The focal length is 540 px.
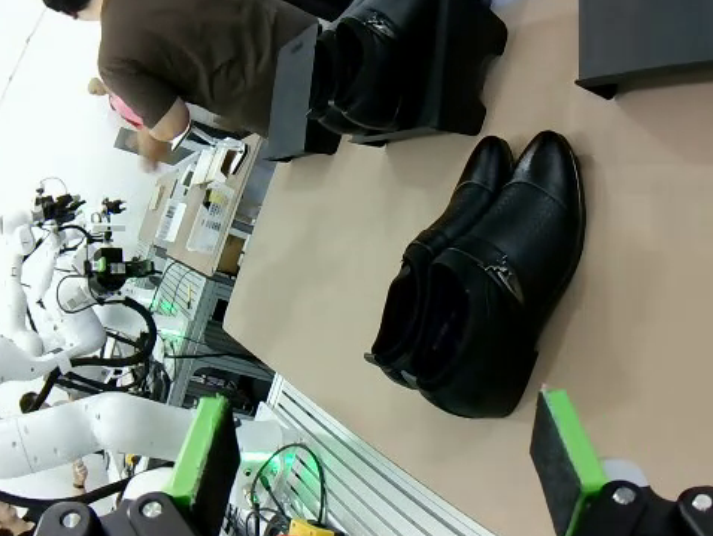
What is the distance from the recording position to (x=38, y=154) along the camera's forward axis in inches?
160.07

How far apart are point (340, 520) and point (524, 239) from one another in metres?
0.631

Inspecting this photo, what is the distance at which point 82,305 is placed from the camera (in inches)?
43.47

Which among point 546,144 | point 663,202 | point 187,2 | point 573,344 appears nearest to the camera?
point 663,202

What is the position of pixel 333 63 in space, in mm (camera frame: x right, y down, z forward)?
(-30, -262, 657)

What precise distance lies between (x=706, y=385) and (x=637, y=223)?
0.492 feet

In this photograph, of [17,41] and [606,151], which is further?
[17,41]

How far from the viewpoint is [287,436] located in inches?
42.97

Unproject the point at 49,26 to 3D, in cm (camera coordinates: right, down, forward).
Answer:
(-277.0, -216.0, 394.6)

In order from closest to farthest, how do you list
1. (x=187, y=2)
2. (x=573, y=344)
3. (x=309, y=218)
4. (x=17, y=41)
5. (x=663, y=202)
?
(x=663, y=202) < (x=573, y=344) < (x=309, y=218) < (x=187, y=2) < (x=17, y=41)

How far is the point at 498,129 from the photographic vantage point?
597 mm

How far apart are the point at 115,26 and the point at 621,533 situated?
4.895ft

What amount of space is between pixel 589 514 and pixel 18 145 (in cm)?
501.3

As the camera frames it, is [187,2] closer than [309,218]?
No

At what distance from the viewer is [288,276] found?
97.1 cm

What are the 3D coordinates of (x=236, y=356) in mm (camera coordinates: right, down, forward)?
(-523, 384, 2284)

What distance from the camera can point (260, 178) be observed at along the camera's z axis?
6.814 ft

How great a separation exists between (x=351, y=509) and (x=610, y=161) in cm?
67.5

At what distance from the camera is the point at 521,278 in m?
0.425

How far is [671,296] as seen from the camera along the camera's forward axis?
0.358 m

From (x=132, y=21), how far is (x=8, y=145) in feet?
11.973

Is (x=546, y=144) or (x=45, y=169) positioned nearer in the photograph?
(x=546, y=144)

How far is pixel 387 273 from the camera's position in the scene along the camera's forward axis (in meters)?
0.701
